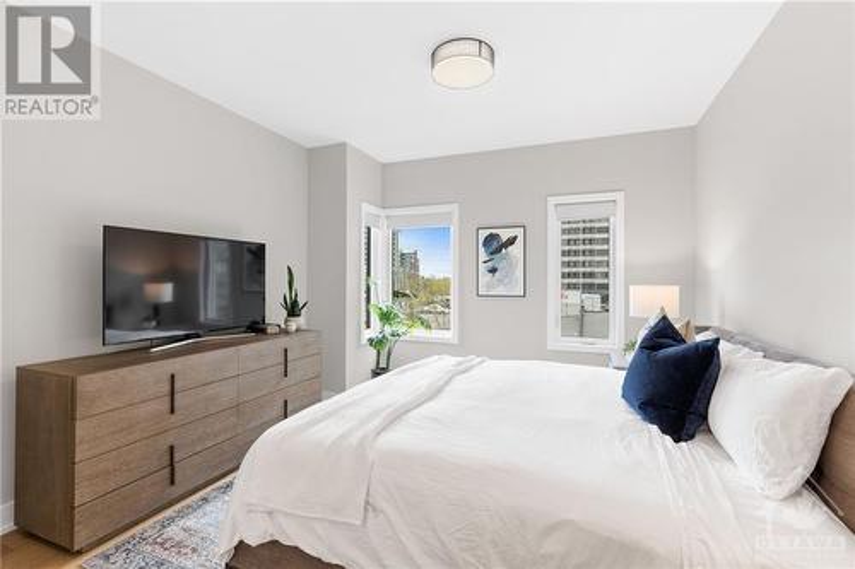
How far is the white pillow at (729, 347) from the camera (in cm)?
171.0
